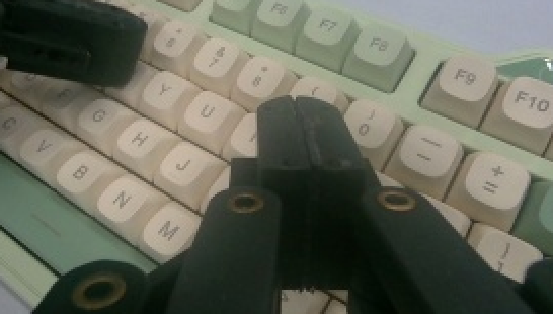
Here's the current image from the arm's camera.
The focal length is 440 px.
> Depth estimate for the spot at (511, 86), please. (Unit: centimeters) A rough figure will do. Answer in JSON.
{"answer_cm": 13}
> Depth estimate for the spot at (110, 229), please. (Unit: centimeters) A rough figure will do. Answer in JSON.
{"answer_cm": 13}
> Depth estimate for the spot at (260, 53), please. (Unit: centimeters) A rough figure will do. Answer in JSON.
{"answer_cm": 16}
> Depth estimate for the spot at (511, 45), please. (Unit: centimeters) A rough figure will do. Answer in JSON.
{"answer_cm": 19}
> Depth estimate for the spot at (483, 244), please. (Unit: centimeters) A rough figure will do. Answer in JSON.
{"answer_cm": 11}
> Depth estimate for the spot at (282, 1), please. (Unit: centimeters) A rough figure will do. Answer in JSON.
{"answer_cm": 15}
